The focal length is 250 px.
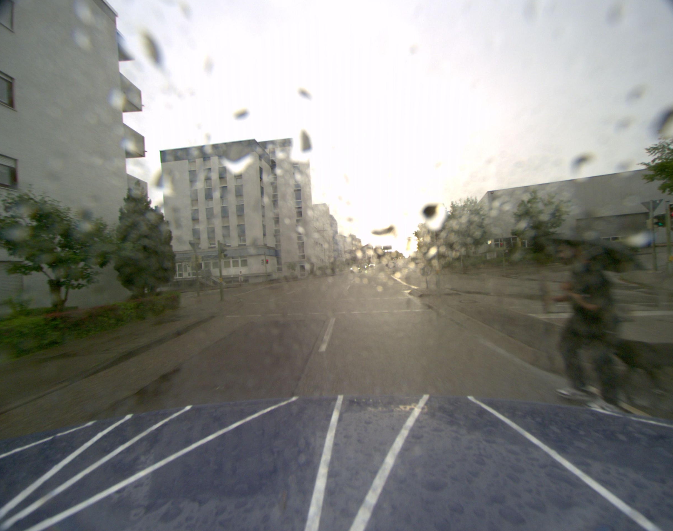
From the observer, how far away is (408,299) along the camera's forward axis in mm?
11529

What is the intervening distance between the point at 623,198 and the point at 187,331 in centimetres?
5486

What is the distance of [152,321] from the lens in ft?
28.5

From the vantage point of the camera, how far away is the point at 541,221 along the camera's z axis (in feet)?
97.4

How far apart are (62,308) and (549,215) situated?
4249 cm

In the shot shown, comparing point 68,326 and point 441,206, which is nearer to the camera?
point 68,326

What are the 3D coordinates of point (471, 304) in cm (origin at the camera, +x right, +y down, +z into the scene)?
(517, 147, 953)

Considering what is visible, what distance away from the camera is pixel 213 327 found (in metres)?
7.72

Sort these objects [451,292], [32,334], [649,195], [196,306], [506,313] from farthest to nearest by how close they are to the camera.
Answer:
[649,195], [451,292], [196,306], [506,313], [32,334]

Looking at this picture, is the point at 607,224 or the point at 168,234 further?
the point at 607,224

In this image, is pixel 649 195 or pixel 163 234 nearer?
pixel 163 234

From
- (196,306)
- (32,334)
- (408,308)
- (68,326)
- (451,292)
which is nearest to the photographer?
(32,334)

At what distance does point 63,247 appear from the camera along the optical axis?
7.94m

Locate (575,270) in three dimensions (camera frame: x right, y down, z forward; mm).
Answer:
(2303, 52, 2383)

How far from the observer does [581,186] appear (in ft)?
122

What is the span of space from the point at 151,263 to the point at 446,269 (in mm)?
40236

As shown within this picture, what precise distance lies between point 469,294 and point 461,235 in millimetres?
28162

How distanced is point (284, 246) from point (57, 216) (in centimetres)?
3261

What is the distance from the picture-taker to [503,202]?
4080 centimetres

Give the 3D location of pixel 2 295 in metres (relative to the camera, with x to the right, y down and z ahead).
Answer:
(-10.49, 0.95, 8.17)

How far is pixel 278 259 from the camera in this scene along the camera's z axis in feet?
136

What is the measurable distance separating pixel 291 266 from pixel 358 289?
2024cm

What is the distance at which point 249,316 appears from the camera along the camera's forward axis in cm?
902
